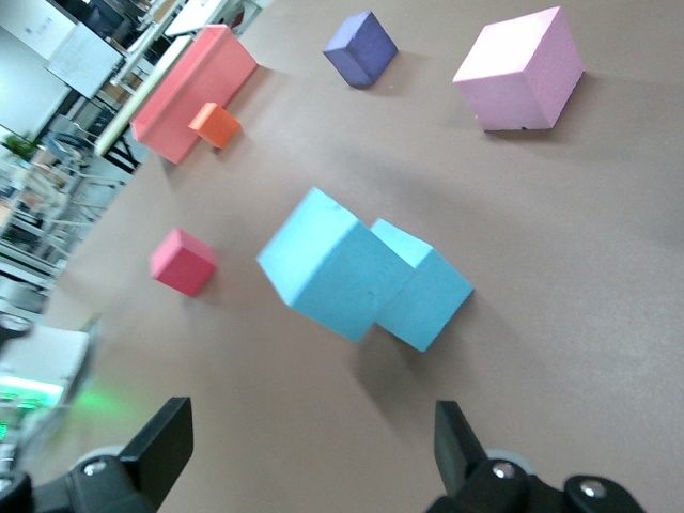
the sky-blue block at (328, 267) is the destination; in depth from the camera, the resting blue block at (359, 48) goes closer
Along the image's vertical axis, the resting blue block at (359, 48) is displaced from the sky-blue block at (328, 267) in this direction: up.
